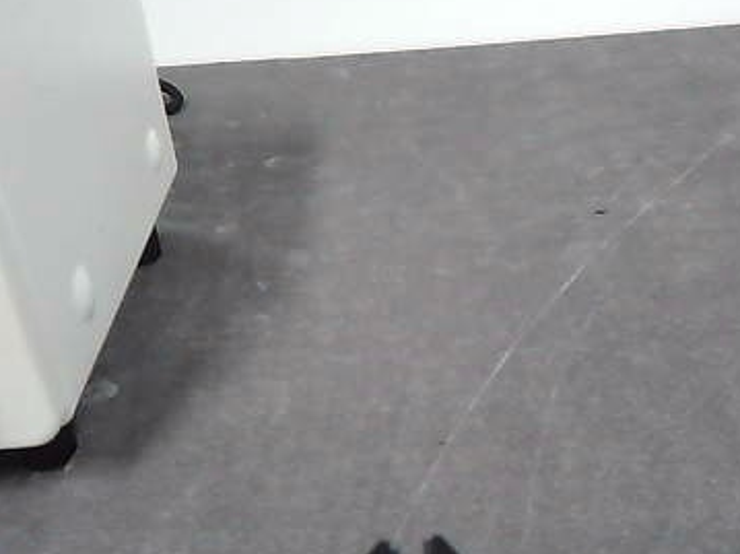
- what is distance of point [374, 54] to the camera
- 69.5 cm
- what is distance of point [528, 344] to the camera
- 36.1 cm
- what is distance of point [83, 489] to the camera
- 31.0 cm
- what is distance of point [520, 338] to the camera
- 36.4 cm
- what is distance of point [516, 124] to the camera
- 56.0 cm
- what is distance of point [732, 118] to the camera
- 53.9 cm
